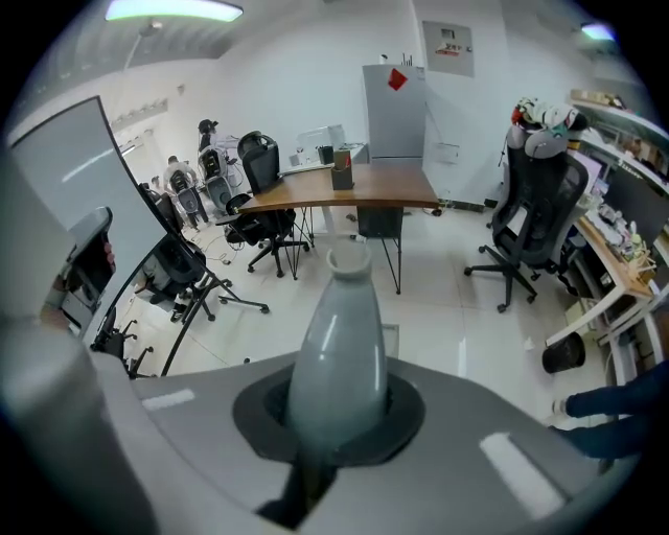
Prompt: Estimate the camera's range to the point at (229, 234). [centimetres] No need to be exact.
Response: 118 centimetres

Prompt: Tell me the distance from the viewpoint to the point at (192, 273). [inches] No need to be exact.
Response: 40 inches

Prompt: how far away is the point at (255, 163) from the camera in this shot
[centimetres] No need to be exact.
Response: 82 centimetres

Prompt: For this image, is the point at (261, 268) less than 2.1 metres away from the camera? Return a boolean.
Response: true

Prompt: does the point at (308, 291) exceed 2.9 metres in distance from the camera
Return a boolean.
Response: false

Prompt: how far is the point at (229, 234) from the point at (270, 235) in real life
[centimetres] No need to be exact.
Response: 39 centimetres

